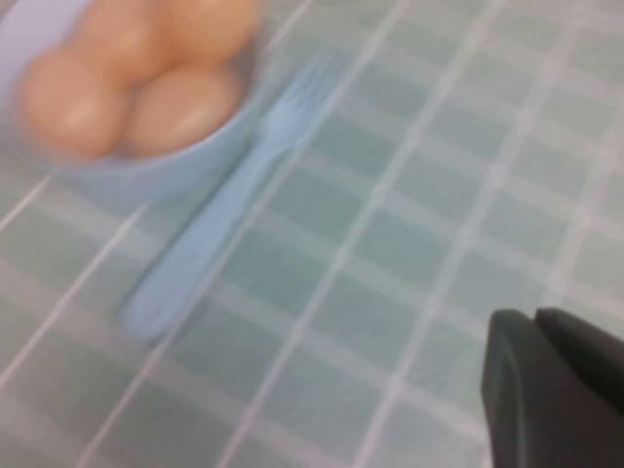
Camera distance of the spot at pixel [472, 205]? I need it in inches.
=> 11.4 inches
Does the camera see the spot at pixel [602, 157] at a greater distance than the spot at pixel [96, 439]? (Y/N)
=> Y
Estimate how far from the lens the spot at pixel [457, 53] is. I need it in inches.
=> 13.1 inches
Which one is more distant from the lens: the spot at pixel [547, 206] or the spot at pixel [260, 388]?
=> the spot at pixel [547, 206]
